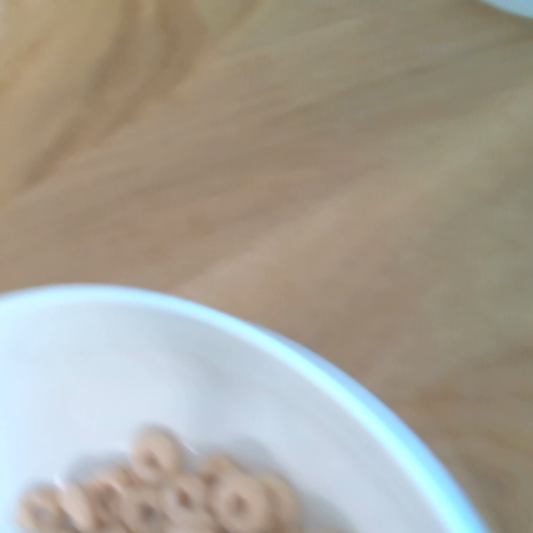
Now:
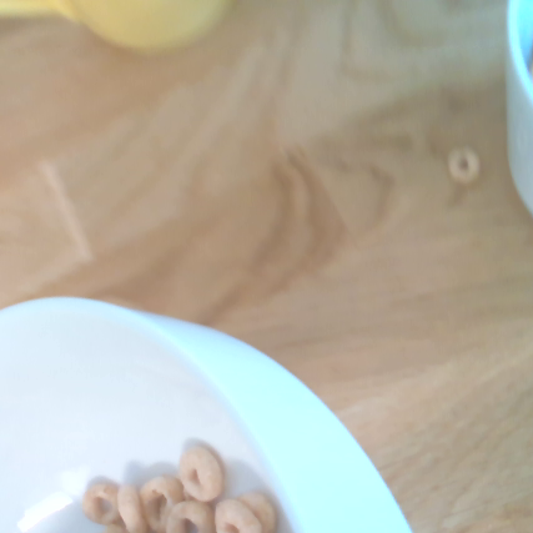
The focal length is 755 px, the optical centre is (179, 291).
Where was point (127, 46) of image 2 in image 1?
out of view
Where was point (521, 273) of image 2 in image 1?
[438, 57]
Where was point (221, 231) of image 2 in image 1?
[51, 52]
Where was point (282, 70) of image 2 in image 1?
out of view
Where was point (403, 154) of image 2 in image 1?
out of view
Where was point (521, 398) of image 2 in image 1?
[436, 235]
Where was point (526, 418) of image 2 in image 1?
[443, 262]
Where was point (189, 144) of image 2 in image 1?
out of view
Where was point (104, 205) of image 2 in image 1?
out of view
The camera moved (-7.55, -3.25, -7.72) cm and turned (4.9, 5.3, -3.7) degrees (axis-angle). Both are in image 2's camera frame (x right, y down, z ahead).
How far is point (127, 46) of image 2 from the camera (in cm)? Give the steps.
In image 1: out of view, so can't triangulate
Depth ≈ 34.4 cm
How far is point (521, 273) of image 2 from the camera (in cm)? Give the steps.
In image 1: (438, 57)
Lens distortion: small
With the camera's turn undone = (438, 57) rotated by (-4.9, -5.3, 3.7) degrees = (369, 145)
Shift in x = 369 − 521 = -152 px
Pixels from centre = 369 − 179 = 190 px
Depth = (focal length × move right − pixels from centre × move ahead) ÷ shift = (755 × (-7.55) − 190 × (-7.72)) ÷ (-152) = (-5700.25 − (-1466.8)) ÷ (-152) = -4233.45 ÷ (-152) = 27.9 cm
